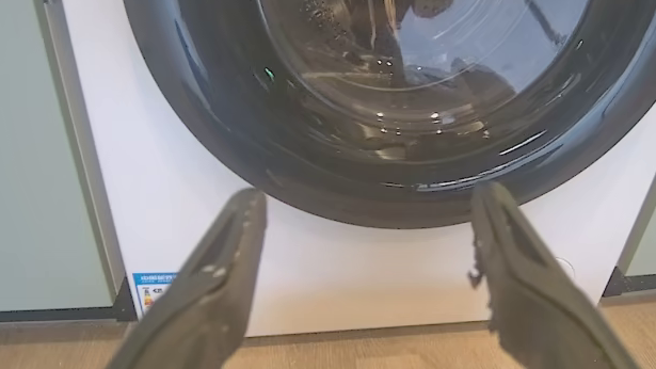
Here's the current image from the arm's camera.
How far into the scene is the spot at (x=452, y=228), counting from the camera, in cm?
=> I'd estimate 59.0 cm.
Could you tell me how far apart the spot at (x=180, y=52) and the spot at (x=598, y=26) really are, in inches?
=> It comes to 14.3 in.
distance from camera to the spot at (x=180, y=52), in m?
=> It's 0.424 m away.
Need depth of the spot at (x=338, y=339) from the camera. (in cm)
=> Close to 70.9 cm.
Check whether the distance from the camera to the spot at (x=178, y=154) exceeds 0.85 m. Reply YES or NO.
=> NO
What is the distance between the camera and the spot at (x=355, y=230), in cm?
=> The depth is 58.2 cm.
